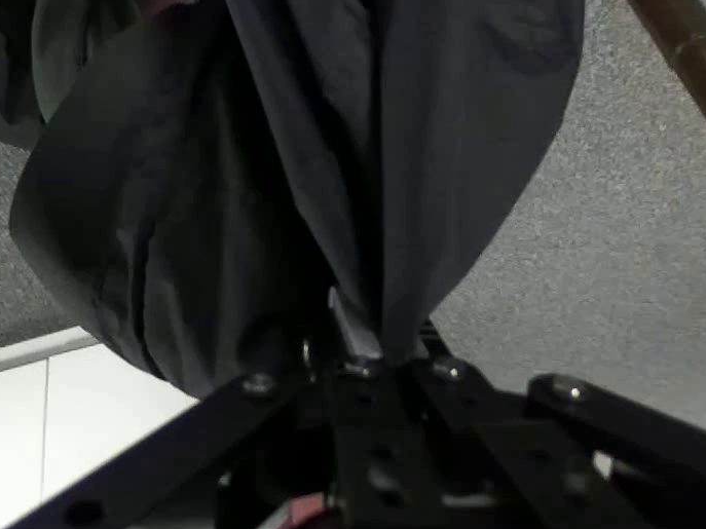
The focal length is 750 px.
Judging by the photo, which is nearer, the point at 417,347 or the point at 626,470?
the point at 626,470

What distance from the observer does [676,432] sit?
0.121 m

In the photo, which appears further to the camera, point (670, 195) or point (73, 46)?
point (670, 195)

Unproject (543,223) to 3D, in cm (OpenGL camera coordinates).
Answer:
(62.4, 13.9, -261.5)

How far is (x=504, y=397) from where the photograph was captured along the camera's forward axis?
129 millimetres

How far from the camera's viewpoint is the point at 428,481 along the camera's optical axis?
9.6cm

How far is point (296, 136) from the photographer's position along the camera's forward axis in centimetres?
14.9

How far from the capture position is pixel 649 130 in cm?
234.0

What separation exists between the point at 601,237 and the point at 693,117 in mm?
560

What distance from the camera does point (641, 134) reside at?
7.676ft

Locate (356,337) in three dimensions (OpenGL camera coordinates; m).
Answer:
(0.000, -0.014, -0.145)

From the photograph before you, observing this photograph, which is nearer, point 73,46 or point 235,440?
point 235,440

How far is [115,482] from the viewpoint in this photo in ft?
0.310

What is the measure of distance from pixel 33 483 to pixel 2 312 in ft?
1.948

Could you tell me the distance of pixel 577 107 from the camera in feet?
7.159

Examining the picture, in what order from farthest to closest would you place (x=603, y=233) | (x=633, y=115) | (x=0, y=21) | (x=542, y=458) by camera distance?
(x=603, y=233)
(x=633, y=115)
(x=0, y=21)
(x=542, y=458)

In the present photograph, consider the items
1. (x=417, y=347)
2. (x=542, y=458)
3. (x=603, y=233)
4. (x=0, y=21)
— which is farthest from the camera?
(x=603, y=233)

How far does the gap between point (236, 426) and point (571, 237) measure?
8.946ft

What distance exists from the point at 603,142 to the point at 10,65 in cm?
189.0

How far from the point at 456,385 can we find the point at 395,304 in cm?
2.5

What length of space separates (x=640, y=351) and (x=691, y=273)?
0.624m

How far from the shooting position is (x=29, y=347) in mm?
2541

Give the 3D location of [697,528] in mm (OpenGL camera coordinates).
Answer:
(48, -38, -115)
